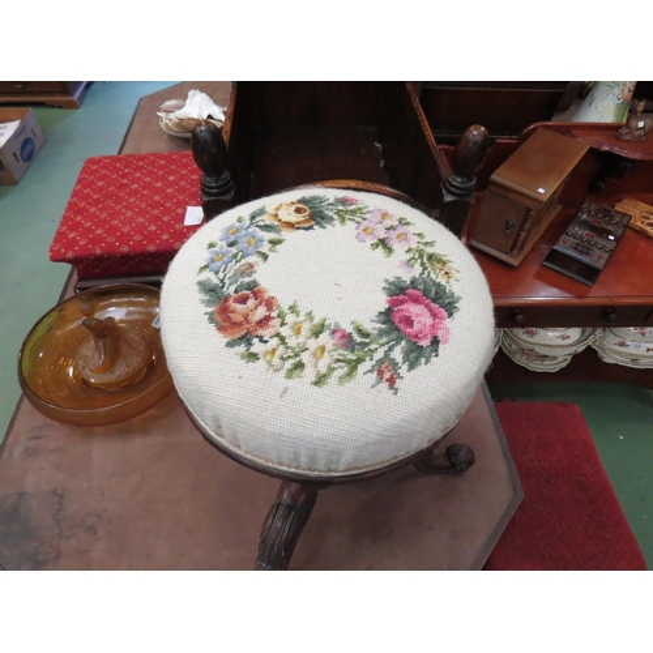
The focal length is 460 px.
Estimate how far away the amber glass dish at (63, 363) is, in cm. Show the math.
Opposite edges: (17, 373), (169, 373)
Actual size ≈ 32.0 cm
Apparent size = 169 - 17 = 152 px
Distance from the camera = focal length * actual size / apparent size = 460 * 32.0 / 152 = 96.8 cm
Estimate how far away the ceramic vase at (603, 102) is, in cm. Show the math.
Opposite edges: (570, 121), (636, 82)
Actual size ≈ 21.7 cm
Apparent size = sqrt((636 - 570)^2 + (121 - 82)^2) = 77 px
Distance from the camera = focal length * actual size / apparent size = 460 * 21.7 / 77 = 129.6 cm
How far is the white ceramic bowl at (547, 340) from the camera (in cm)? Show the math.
Opposite edges: (502, 336), (591, 336)
Actual size ≈ 24.6 cm
Apparent size = 591 - 502 = 89 px
Distance from the camera = focal length * actual size / apparent size = 460 * 24.6 / 89 = 127.1 cm
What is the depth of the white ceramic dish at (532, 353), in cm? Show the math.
Opposite edges: (501, 339), (570, 360)
Actual size ≈ 21.3 cm
Apparent size = sqrt((570 - 501)^2 + (360 - 339)^2) = 72 px
Distance from the camera = focal length * actual size / apparent size = 460 * 21.3 / 72 = 136.1 cm
